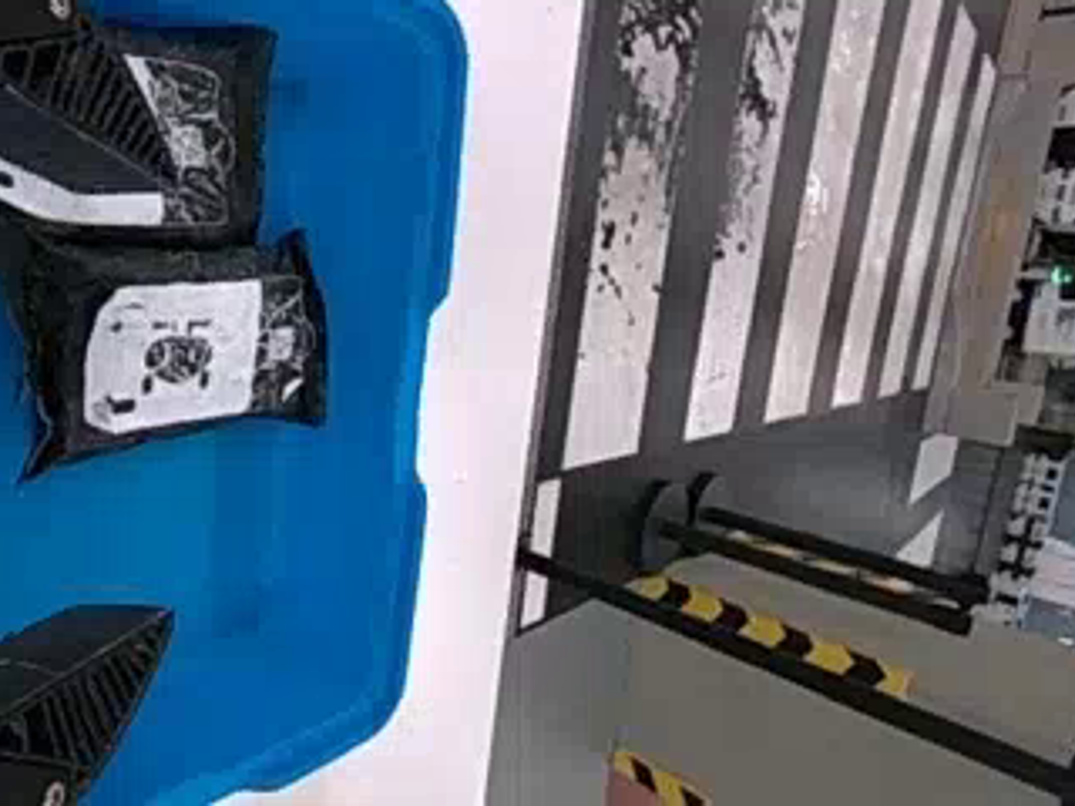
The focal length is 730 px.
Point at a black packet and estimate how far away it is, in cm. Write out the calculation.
Pixel: (176, 334)
Edge pixels: (25, 348), (321, 301)
Apparent span = √((321 − 25)² + (348 − 301)²) = 300 px
Real span ≈ 11.8 cm
Depth = focal length × real span / apparent span = 730 × 11.8 / 300 = 28.7 cm
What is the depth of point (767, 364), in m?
2.933
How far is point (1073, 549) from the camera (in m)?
9.879
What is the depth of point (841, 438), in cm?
398.8
